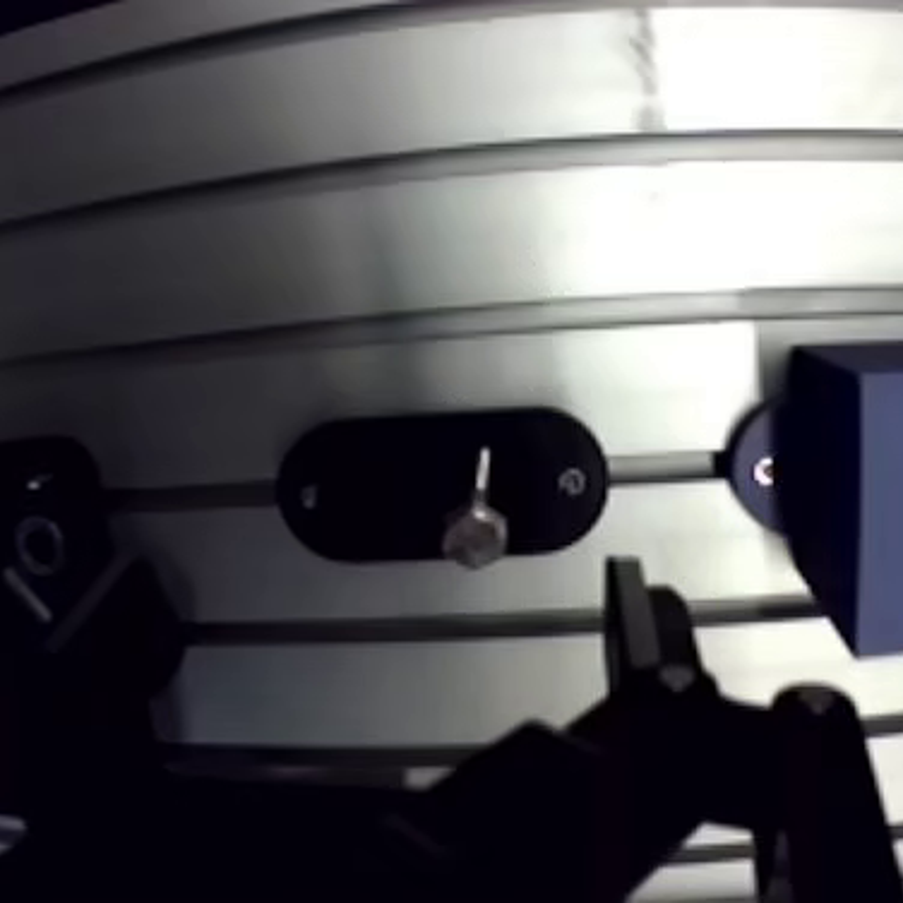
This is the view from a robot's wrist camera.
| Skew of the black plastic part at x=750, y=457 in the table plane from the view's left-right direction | 81 degrees |
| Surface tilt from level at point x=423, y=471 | 14 degrees |
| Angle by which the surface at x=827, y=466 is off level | 85 degrees |
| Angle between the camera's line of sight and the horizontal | 76 degrees |
